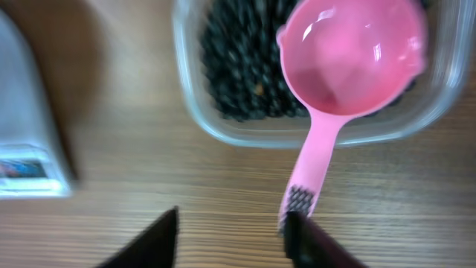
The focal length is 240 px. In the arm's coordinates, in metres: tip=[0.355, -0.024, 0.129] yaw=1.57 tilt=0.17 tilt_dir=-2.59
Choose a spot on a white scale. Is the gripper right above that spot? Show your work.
White scale: pixel (35, 172)
Where the gripper would land: (249, 129)
Gap right in the image ≈ -0.225 m
Gap up in the image ≈ -0.051 m
Image right, in the arm's axes = (cos(yaw), sin(yaw)) = (cos(1.57), sin(1.57)) = (0.001, 1.000)
Image up, in the arm's axes = (-sin(yaw), cos(yaw)) = (-1.000, 0.001)
Move = gap right × image right + gap up × image up = -0.225 × (0.001, 1.000) + (-0.051) × (-1.000, 0.001) = (0.051, -0.225) m
Goal = tip + move = (0.355, -0.024) + (0.051, -0.225) = (0.406, -0.249) m
Distance to move = √(0.051² + (-0.225)²) = 0.231 m
Lined up (within 0.02 m)? 0.231 ≥ 0.02, so no
